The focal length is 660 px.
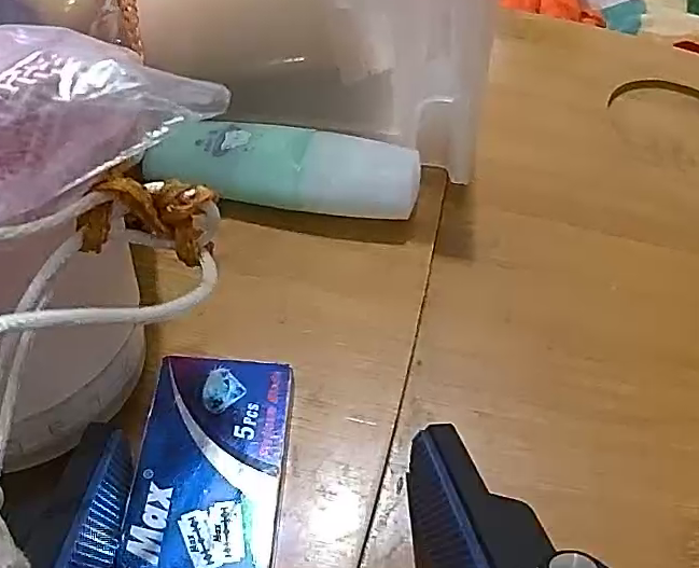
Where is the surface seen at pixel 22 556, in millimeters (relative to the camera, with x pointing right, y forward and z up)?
(-41, 73, -35)

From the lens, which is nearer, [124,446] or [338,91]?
[124,446]

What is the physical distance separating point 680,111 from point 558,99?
1.99 inches

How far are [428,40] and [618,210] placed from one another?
0.251ft

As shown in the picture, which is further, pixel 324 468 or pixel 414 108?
pixel 414 108

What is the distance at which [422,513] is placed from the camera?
0.11 metres

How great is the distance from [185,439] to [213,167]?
0.07m

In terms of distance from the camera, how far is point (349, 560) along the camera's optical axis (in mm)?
115

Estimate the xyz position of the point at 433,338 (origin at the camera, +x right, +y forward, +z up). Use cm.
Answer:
(1.9, 14.9, -1.2)

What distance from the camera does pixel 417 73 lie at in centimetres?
15.7

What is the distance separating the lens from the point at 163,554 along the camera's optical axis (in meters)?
0.11

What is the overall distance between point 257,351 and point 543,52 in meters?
0.17

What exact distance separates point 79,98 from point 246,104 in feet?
0.31

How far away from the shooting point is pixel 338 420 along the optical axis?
0.13 metres

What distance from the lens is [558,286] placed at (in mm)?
161

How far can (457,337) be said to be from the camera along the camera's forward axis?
14.9cm

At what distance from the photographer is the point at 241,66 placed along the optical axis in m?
0.16

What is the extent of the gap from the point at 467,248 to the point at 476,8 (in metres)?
0.06

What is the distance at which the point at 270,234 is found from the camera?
6.54 inches

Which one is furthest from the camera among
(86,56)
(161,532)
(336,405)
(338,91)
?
(338,91)

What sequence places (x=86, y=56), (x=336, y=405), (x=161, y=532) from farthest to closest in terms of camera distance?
(x=336, y=405)
(x=161, y=532)
(x=86, y=56)

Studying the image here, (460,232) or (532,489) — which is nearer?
(532,489)

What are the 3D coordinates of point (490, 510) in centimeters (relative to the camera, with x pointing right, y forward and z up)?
(2.1, 9.1, -3.2)
